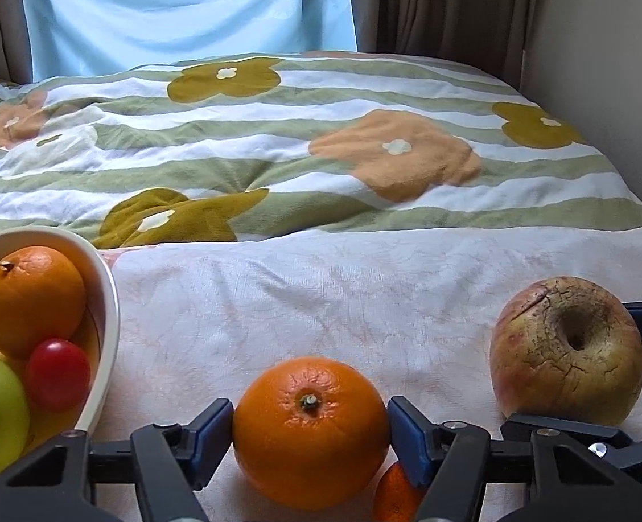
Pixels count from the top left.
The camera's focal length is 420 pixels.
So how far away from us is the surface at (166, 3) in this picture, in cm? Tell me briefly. Looking through the camera, the surface at (166, 3) is about 115.1 cm away.
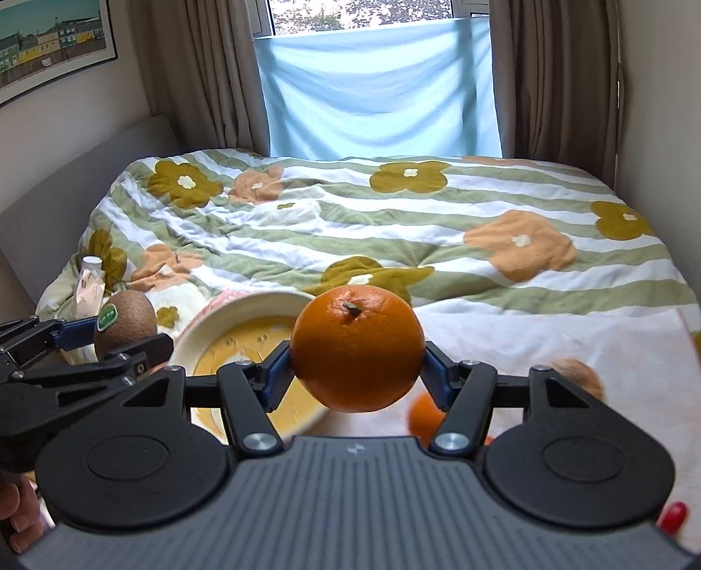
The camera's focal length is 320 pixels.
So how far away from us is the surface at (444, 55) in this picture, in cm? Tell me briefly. Looking through the camera, the surface at (444, 55) is about 117.3 cm away.
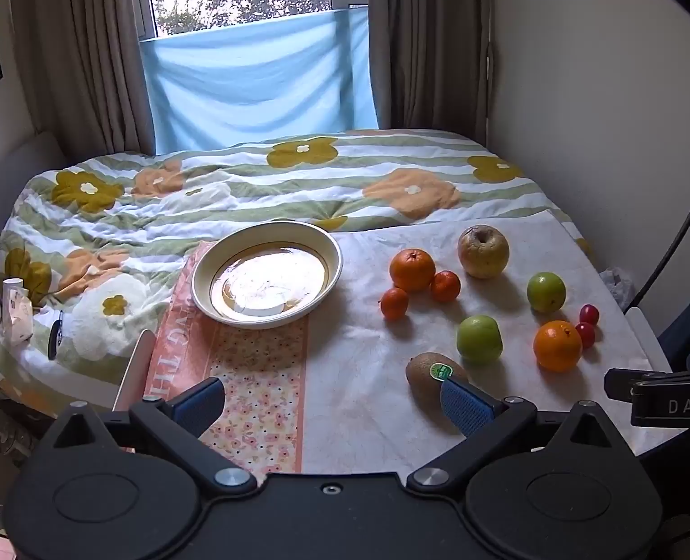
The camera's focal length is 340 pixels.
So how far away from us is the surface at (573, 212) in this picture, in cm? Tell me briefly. Looking through the camera, the surface at (573, 212) is about 99.8 cm away.
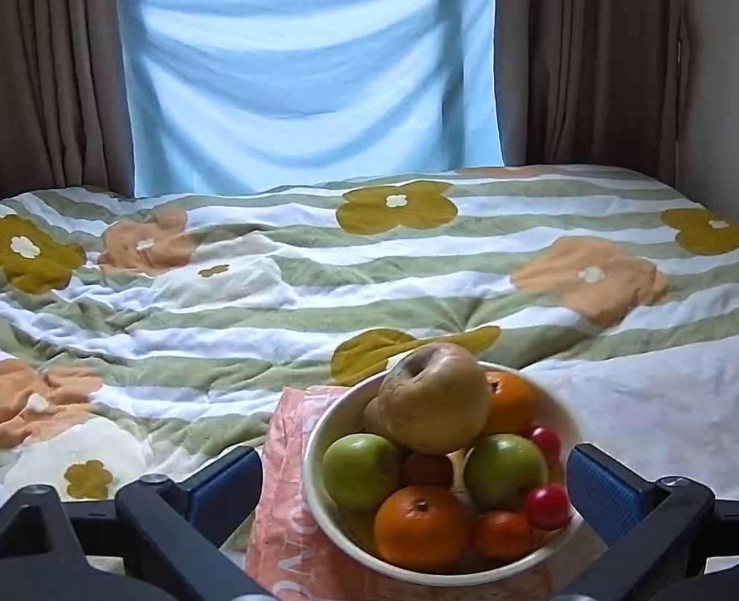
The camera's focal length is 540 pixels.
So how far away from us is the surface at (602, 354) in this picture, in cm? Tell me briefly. Looking through the camera, the surface at (602, 354) is about 76.5 cm away.
